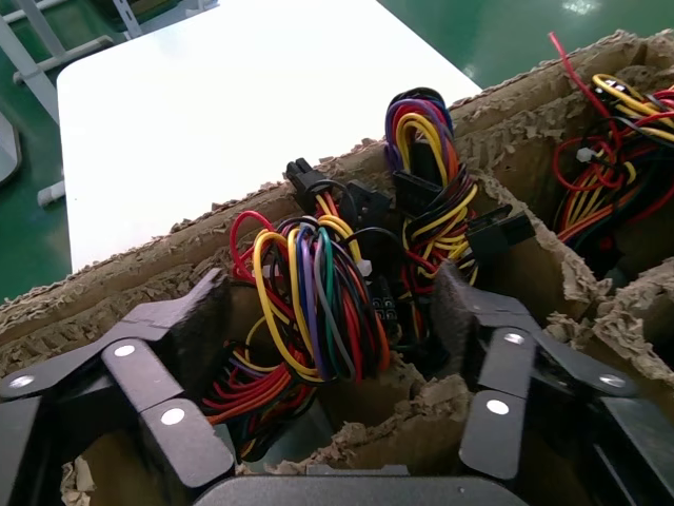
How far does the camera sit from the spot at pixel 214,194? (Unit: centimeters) It's roughly 59.4 centimeters from the lens.
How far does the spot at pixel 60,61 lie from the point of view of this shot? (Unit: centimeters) It's about 216.8 centimeters away.
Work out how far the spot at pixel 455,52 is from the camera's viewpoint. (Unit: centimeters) Maybe 181.8 centimeters.
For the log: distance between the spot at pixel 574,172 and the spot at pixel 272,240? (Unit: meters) Best guess: 0.160 meters.
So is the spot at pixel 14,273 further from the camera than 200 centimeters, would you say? no
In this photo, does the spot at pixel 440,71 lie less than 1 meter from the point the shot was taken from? yes
